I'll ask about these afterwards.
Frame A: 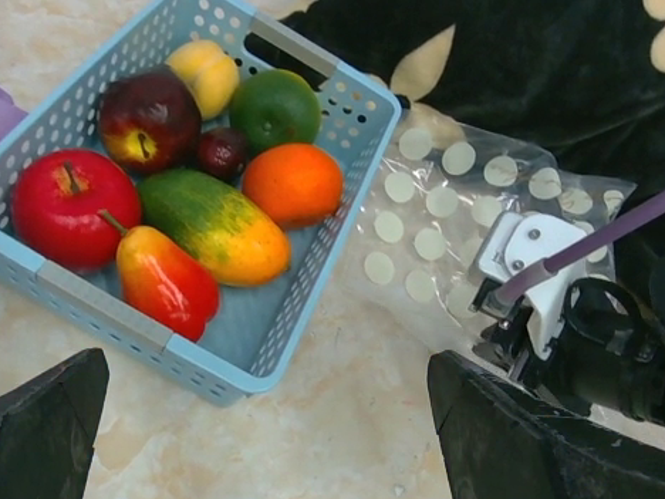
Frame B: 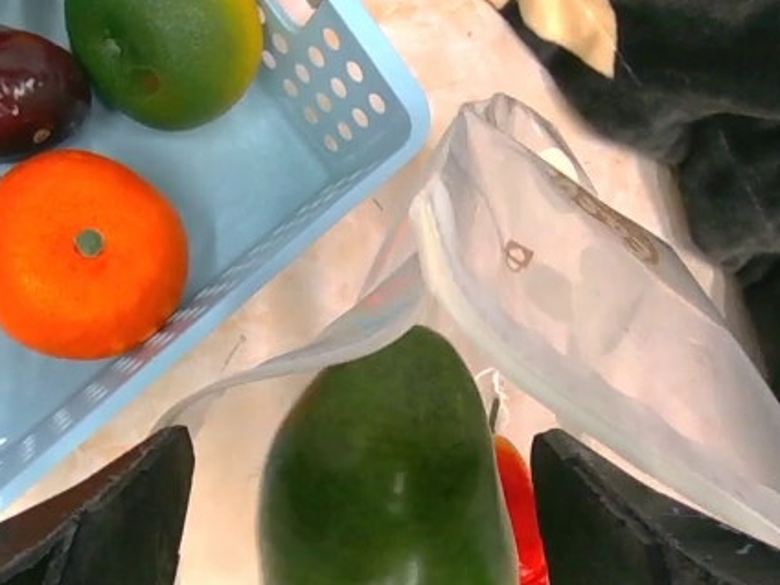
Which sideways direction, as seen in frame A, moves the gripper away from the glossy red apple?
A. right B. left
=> A.
